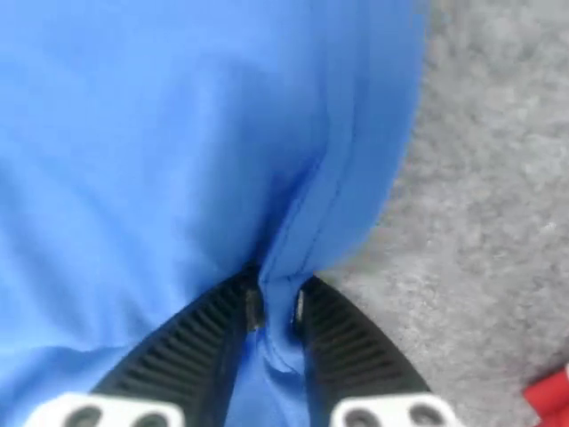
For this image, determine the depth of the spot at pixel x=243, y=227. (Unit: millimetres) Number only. 110
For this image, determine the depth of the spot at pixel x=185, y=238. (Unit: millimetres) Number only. 109
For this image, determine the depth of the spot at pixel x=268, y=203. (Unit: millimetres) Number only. 107
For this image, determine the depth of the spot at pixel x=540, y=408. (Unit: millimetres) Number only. 133
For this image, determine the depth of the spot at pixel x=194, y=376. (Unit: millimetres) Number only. 84
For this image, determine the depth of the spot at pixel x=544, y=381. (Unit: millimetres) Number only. 138
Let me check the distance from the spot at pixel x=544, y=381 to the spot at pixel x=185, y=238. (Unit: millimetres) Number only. 129
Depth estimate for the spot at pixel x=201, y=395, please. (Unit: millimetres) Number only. 80
